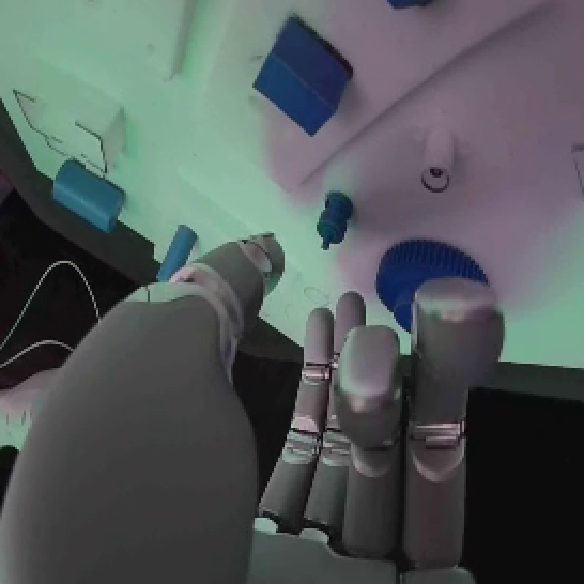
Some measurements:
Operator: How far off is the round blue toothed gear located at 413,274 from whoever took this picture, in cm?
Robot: 13.4 cm
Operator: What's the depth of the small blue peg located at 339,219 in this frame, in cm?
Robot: 13.3 cm
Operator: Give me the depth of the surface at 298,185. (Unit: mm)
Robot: 137 mm
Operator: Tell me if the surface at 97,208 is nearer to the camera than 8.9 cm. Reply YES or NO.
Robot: NO
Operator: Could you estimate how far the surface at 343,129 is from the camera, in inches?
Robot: 3.9 in
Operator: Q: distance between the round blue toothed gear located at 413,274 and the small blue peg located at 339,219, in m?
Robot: 0.041 m
